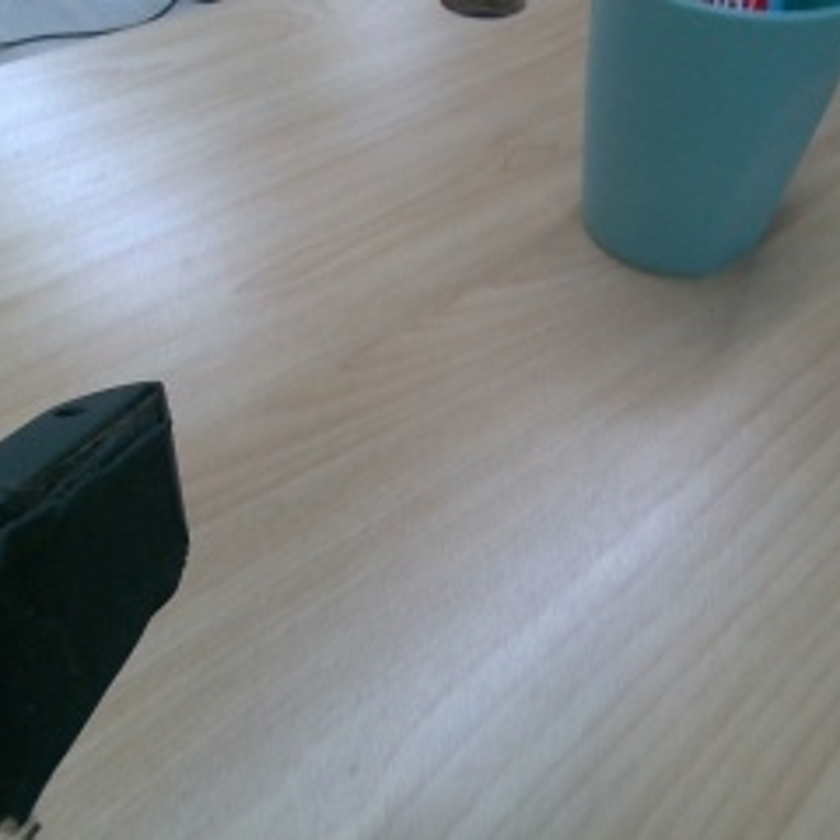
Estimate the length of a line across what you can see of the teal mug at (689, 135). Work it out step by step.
Real span ≈ 7.5 cm
Endpoints: (585, 132), (809, 139)
Span in pixels = √((809 - 585)² + (139 - 132)²) = 224 px
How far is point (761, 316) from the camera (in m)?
0.279
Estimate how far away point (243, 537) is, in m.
0.214
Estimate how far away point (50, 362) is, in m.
0.250
